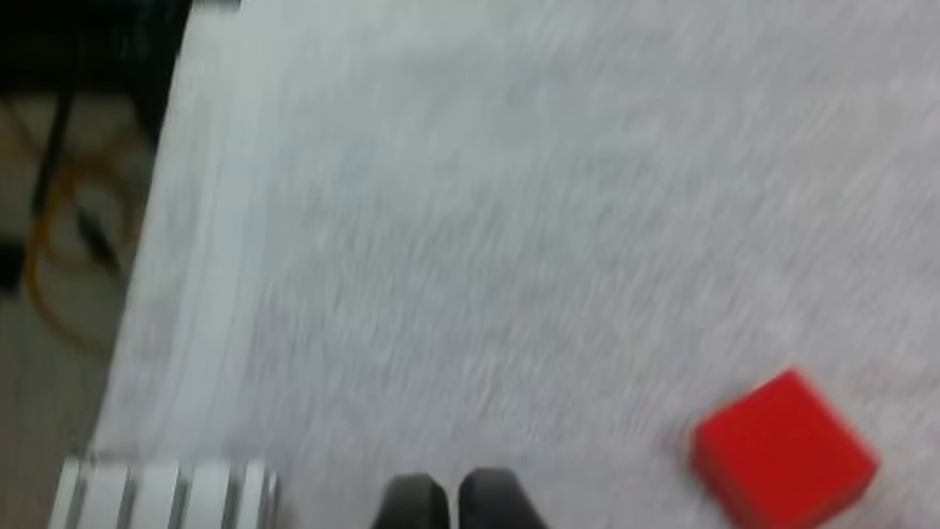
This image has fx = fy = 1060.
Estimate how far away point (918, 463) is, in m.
0.354
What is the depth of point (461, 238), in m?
0.432
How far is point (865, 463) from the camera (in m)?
0.320
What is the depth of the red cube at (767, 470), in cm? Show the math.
Physical span ≈ 4.8 cm
Endpoints: (722, 504), (839, 416)
Span in the image = √((839 - 722)² + (504 - 416)²) = 146 px
Depth = focal length × physical span / span in the image = 1060 × 4.8 / 146 = 34.8 cm
